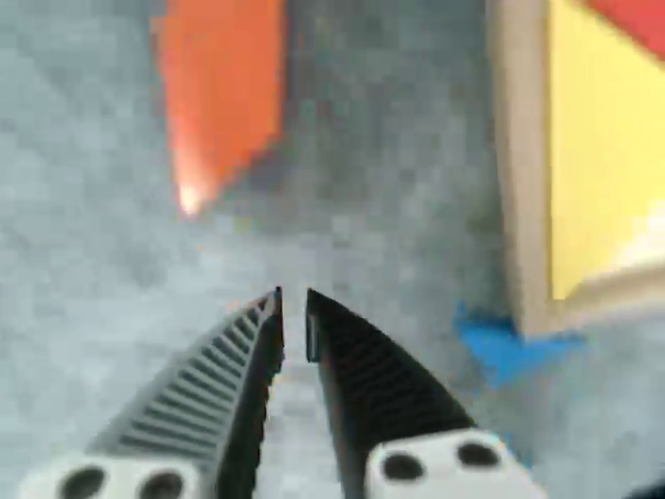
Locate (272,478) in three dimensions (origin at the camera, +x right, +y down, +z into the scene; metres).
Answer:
(-0.023, 0.109, 0.220)

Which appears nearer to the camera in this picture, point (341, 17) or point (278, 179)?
point (341, 17)

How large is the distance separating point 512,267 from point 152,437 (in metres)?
0.11

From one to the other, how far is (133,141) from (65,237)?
1.58 inches

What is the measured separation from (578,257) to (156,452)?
0.407 feet

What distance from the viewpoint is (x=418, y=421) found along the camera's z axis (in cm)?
8.2

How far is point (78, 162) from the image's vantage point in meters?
0.12

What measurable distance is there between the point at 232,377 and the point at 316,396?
0.09 metres

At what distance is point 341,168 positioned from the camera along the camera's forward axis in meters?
0.12

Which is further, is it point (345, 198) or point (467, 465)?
point (345, 198)

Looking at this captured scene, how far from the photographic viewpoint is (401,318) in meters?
0.15

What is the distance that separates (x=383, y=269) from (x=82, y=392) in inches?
4.96

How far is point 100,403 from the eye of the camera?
0.601 feet

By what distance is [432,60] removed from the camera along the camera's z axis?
0.10 m

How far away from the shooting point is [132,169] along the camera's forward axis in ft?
0.38

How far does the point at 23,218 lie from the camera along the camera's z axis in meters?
0.13

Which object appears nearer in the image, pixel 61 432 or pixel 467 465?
pixel 467 465

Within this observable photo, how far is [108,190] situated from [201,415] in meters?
0.07

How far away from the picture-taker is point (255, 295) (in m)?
0.14

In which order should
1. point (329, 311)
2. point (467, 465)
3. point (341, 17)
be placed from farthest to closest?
point (329, 311), point (341, 17), point (467, 465)

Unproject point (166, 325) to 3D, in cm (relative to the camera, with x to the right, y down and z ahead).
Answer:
(-5.0, 2.6, 15.4)

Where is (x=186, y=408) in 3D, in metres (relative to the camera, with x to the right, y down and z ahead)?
(-0.025, 0.030, 0.086)

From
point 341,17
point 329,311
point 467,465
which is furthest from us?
point 329,311
